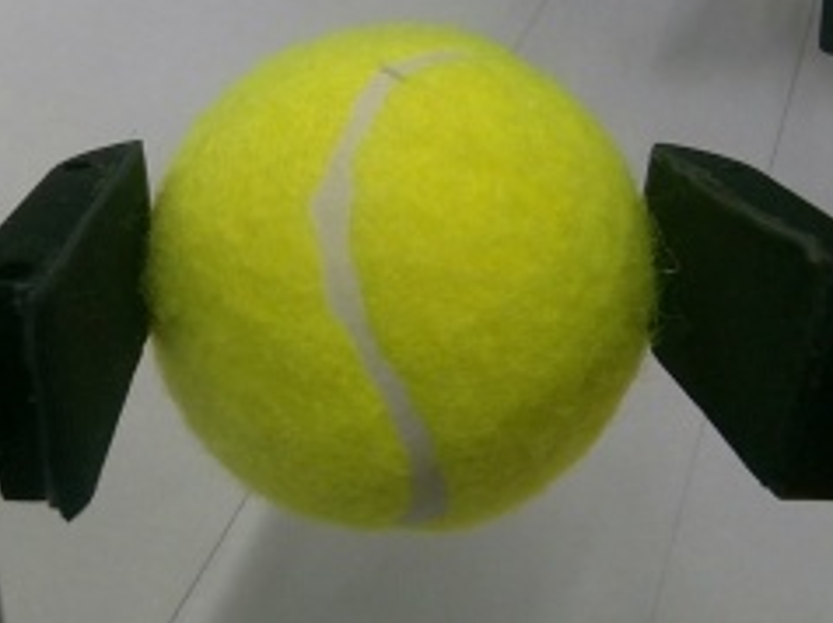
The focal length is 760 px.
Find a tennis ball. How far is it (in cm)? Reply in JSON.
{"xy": [400, 278], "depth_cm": 8.6}
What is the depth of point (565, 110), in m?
0.10
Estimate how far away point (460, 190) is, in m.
0.09
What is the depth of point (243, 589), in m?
0.16
